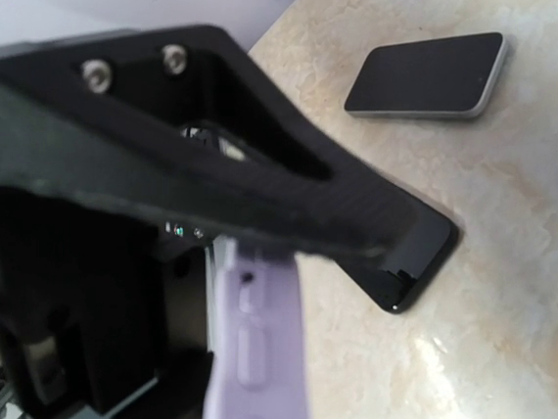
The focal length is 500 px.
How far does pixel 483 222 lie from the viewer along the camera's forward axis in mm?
293

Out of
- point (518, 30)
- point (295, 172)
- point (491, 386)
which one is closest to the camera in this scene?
point (295, 172)

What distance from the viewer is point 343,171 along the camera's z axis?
85 mm

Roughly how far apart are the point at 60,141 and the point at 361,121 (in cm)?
36.7

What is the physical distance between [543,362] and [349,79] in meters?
0.314

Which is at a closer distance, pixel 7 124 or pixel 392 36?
pixel 7 124

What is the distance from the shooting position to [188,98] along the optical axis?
0.108 m

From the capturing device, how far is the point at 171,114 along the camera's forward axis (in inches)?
4.15

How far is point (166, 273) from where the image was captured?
0.457 feet

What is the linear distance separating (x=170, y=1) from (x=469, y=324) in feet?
1.878

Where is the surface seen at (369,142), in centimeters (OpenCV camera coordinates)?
(7.4, -5.5, 40.5)

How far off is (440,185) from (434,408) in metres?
0.146

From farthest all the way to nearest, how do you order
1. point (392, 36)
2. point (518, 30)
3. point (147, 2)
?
point (147, 2), point (392, 36), point (518, 30)

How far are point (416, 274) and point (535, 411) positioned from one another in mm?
109

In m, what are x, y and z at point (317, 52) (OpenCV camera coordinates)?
(0.043, -0.172, 0.532)

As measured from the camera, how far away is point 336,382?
12.79 inches

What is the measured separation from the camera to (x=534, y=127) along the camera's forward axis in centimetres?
29.1

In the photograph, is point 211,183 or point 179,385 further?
point 179,385

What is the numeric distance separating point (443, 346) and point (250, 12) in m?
0.552

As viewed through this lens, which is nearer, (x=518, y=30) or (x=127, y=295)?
(x=127, y=295)

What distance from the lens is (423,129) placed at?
364 millimetres

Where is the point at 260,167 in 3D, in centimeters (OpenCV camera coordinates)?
(-0.3, -0.7, 8.1)

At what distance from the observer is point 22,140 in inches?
3.17
